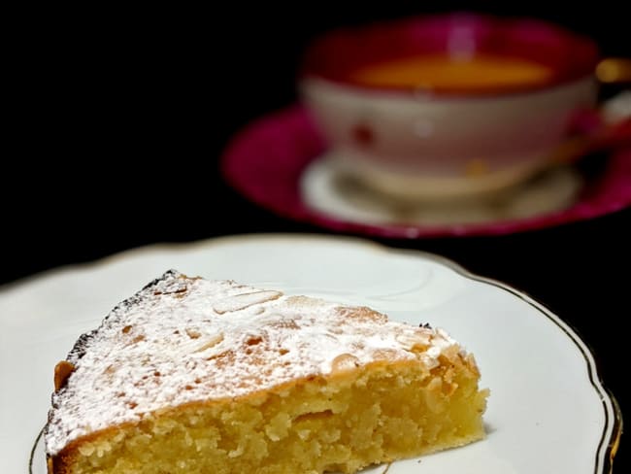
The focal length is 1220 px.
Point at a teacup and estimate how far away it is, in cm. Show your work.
Location: (448, 102)
Endpoints: (309, 108), (597, 90)
Apparent size = √((597 − 309)² + (108 − 90)²) = 289 px
Physical size ≈ 9.3 cm
Depth = focal length × physical size ÷ apparent size = 1220 × 9.3 ÷ 289 = 39.3 cm
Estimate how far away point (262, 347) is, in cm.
27.0
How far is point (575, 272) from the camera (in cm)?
33.3
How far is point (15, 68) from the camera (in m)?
0.521
